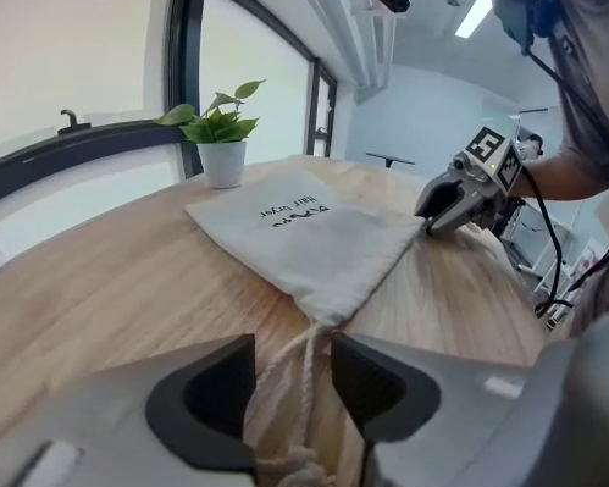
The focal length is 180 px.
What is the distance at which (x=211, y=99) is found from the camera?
73.8 cm

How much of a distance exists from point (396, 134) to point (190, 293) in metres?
3.85

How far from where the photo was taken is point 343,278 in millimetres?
156

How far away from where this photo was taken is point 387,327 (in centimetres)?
12.3

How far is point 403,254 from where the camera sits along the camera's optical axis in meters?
0.21

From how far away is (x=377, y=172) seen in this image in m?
0.73

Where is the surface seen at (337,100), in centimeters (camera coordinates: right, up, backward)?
(51.9, 214.5, -237.0)

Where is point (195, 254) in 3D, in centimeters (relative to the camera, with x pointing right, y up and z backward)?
(-11.3, -1.1, -17.4)

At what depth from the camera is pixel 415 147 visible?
2.86 m

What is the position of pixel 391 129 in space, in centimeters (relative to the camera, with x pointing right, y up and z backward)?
(158.7, 205.0, -290.4)

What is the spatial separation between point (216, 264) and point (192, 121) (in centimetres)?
28.7

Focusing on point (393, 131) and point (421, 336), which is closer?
point (421, 336)

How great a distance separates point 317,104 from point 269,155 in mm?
1244

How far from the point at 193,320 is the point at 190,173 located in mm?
854

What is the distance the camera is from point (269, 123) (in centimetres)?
126.7

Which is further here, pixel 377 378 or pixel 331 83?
pixel 331 83

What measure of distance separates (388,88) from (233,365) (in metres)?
4.10

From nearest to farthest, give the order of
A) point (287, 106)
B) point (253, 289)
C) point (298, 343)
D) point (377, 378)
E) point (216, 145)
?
point (377, 378) → point (298, 343) → point (253, 289) → point (216, 145) → point (287, 106)

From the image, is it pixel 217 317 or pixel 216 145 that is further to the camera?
pixel 216 145

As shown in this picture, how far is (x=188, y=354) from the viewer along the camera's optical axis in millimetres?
60

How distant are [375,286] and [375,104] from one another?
12.736 feet

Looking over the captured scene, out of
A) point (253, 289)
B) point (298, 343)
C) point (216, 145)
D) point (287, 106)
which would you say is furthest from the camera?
point (287, 106)

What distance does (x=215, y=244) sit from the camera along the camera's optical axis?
0.19m
